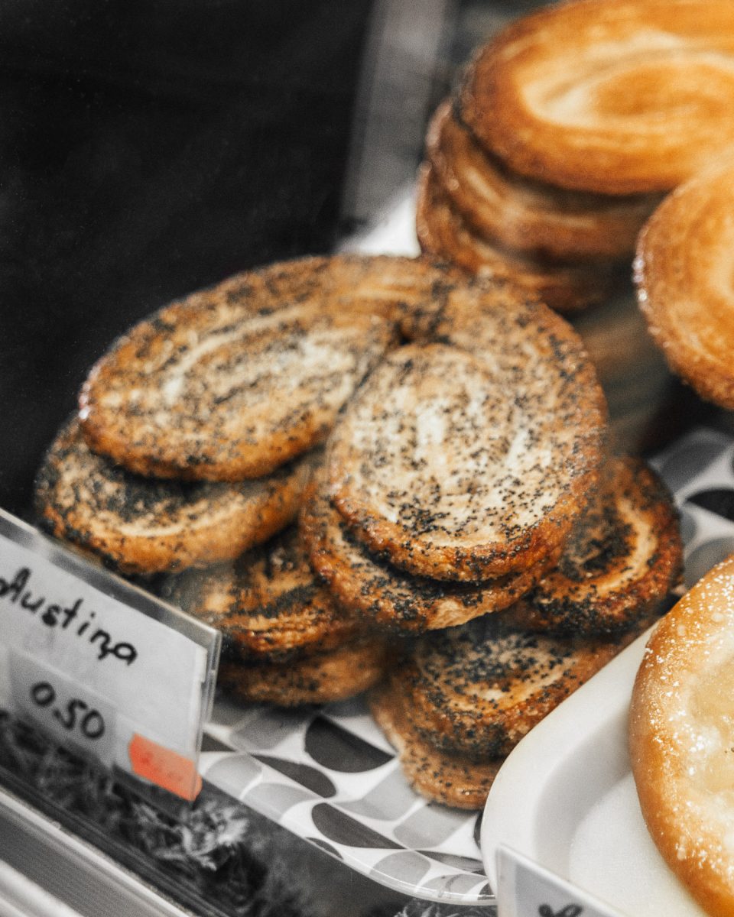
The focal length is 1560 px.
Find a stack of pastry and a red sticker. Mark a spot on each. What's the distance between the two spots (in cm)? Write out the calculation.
Stack of pastry: pixel (376, 499), depth ≈ 34.4 cm
Red sticker: pixel (164, 767), depth ≈ 33.4 cm
Gap across the image ≈ 7.3 cm
Depth gap = 34.4 - 33.4 = 1.0 cm
Distance = sqrt(gap across the image^2 + depth gap^2) = sqrt(7.3^2 + 1.0^2) = 7.4 cm
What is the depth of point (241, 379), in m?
0.377
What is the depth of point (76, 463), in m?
0.376
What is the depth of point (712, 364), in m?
0.349
